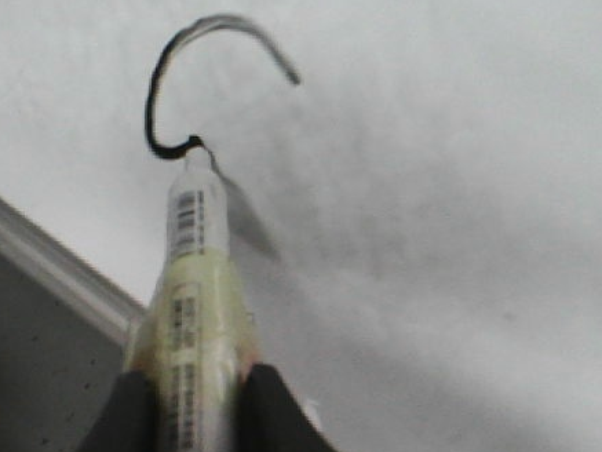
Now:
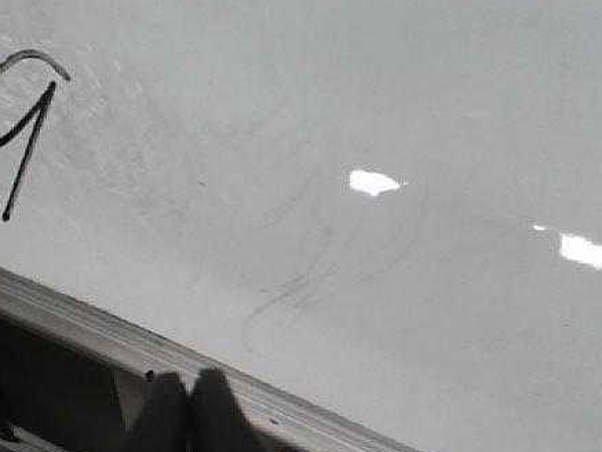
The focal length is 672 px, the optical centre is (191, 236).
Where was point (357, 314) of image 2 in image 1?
out of view
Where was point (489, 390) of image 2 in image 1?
out of view
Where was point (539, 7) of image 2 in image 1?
out of view
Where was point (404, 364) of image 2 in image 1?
out of view
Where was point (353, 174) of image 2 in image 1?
out of view
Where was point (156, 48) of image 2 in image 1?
[480, 63]
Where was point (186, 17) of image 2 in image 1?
[566, 14]
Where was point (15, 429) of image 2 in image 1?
hidden
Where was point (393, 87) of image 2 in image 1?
out of view
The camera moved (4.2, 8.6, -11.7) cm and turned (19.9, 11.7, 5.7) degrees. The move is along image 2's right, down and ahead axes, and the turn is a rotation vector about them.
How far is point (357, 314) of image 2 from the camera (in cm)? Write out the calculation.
In image 1: out of view, so can't triangulate
Depth: about 25.7 cm
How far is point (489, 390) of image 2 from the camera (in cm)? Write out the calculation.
In image 1: out of view, so can't triangulate
Depth: about 24.4 cm
